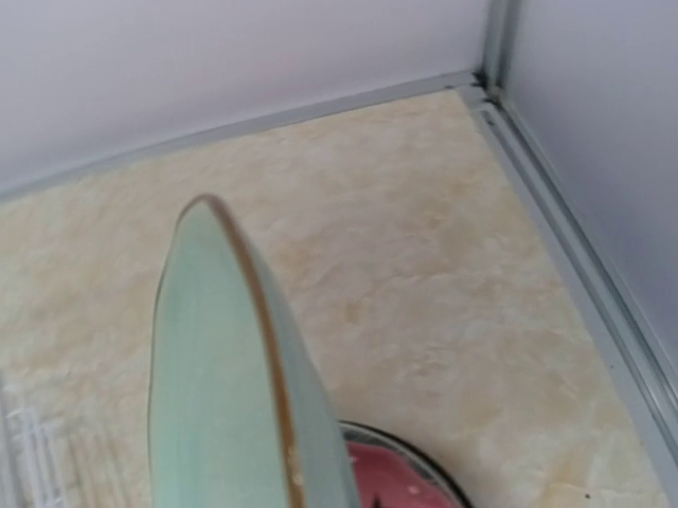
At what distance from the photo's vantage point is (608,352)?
0.40m

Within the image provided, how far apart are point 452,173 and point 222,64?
25.5 cm

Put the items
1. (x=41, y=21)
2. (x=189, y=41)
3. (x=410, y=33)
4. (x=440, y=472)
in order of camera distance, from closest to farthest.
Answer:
(x=440, y=472), (x=41, y=21), (x=189, y=41), (x=410, y=33)

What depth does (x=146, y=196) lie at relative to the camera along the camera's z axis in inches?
20.78

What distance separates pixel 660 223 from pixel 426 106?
274 millimetres

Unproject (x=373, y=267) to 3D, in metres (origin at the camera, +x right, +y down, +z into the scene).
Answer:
(0.034, 0.011, 0.458)

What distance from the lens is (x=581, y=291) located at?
429 mm

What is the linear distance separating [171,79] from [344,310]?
297 mm

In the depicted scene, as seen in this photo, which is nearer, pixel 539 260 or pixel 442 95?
pixel 539 260

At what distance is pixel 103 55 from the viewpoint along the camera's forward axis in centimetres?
47.9

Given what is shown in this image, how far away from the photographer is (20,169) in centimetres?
55.6

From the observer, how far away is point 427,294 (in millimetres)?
439

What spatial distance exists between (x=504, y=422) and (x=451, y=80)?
1.291 ft

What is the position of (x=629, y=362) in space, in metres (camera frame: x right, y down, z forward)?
(0.234, 0.085, 0.390)

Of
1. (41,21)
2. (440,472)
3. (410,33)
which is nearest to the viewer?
(440,472)

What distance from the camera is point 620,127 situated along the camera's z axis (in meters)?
0.42

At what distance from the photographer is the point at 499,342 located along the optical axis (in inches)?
16.09

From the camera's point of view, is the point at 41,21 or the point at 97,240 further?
the point at 97,240

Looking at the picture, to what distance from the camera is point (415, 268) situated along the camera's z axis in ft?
1.49

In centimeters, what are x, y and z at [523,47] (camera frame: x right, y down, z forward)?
(20.9, -22.8, 55.4)

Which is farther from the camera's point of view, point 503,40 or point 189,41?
point 503,40

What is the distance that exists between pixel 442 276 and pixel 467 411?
4.60 inches

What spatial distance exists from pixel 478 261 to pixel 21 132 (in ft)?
1.57
